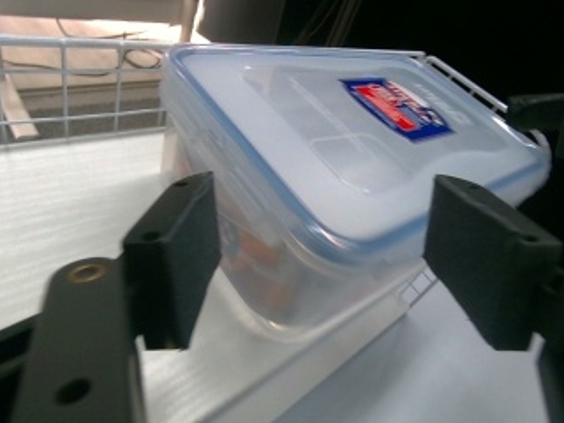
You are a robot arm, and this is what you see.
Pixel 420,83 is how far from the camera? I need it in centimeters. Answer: 23.7 centimeters
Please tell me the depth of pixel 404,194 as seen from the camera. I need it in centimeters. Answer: 14.6 centimeters
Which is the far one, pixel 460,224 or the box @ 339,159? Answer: the box @ 339,159
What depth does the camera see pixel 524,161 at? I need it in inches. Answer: 8.2 inches
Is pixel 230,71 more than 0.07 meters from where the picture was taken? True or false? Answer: true
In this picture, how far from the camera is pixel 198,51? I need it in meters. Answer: 0.168 meters
